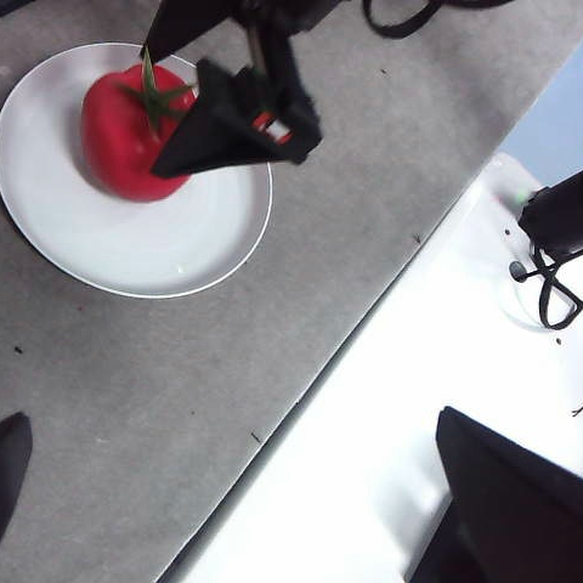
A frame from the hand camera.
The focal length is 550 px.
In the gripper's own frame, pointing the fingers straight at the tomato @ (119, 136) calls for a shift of 69 millimeters to the left and 43 millimeters up.
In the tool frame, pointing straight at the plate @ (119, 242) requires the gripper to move down.
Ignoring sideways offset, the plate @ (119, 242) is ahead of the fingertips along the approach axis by 248 millimeters.
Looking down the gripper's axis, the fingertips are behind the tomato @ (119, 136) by 227 millimeters.
